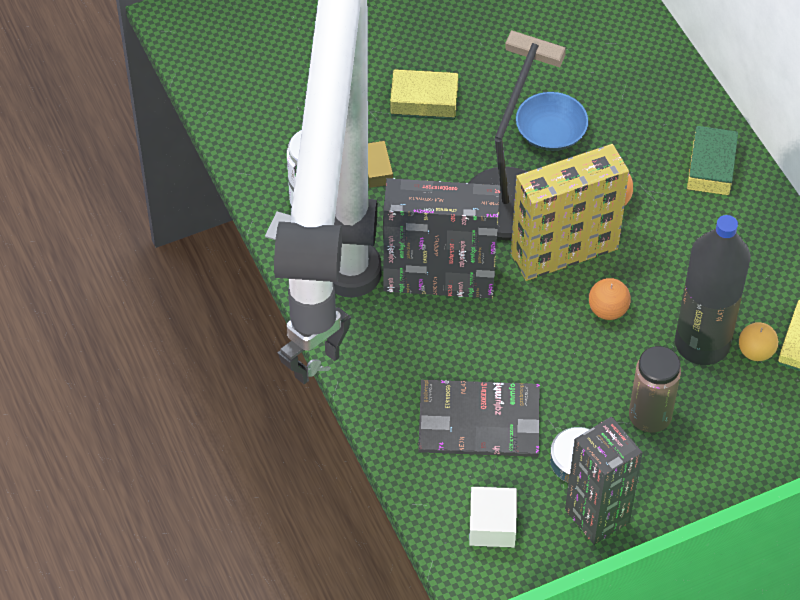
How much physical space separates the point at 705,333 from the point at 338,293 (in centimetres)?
58.4

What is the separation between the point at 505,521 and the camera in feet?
10.661

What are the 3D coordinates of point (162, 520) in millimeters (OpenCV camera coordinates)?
(-440, 409, 4114)

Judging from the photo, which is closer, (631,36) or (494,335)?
(494,335)

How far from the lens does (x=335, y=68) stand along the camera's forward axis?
2896mm

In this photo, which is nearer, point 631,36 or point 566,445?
point 566,445

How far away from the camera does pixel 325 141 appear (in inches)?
112.53

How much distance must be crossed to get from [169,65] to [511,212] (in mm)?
663

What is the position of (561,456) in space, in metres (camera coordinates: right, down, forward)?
(0.242, 0.235, 3.327)

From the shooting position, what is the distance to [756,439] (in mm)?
3386

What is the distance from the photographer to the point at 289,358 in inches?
115.25

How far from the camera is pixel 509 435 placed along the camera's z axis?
11.082 ft

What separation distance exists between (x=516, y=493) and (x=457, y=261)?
0.398 metres

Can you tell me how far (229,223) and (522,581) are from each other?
1476 mm

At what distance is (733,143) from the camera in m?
3.666

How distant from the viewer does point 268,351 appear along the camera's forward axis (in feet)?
14.199

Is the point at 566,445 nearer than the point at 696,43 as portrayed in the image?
Yes
